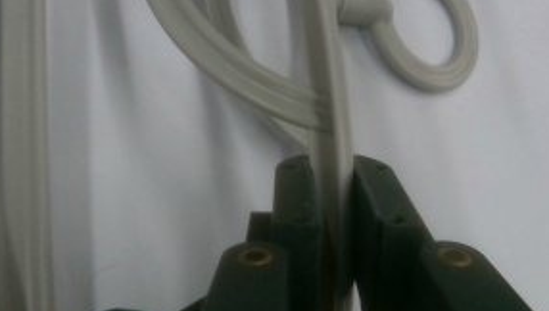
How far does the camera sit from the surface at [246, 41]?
Roughly 15.7 cm.
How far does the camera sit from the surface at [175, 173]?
Roughly 13.8 cm.
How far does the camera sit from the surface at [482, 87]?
Roughly 19.9 cm.
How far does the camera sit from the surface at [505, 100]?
Roughly 20.3 cm.
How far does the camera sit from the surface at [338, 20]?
Roughly 16.9 cm.
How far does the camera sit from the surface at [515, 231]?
Roughly 18.6 cm.
